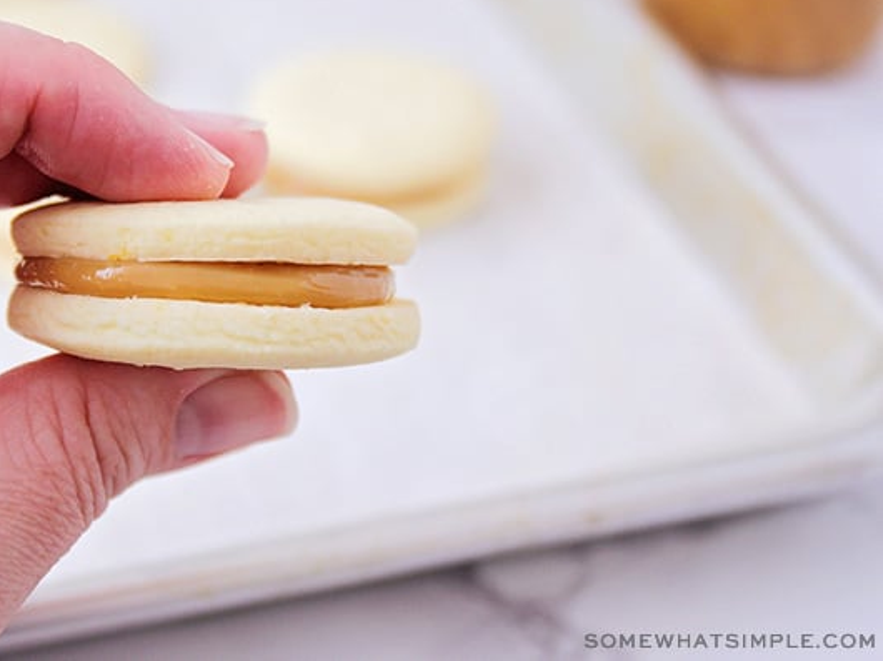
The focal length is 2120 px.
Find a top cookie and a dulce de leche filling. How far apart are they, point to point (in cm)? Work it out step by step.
Top cookie: at (217, 232), depth ≈ 29.2 cm
Dulce de leche filling: at (214, 280), depth ≈ 29.4 cm
Offset in the image plane ≈ 0.7 cm
Depth offset = 29.4 - 29.2 = 0.2 cm
Total distance = √(offset in the image plane² + depth offset²) = √(0.7² + 0.2²) = 0.7 cm
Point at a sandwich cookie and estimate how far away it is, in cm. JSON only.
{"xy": [215, 282], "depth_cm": 29.4}
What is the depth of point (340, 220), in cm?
29.9
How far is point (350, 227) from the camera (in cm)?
30.0
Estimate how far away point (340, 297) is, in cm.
30.3
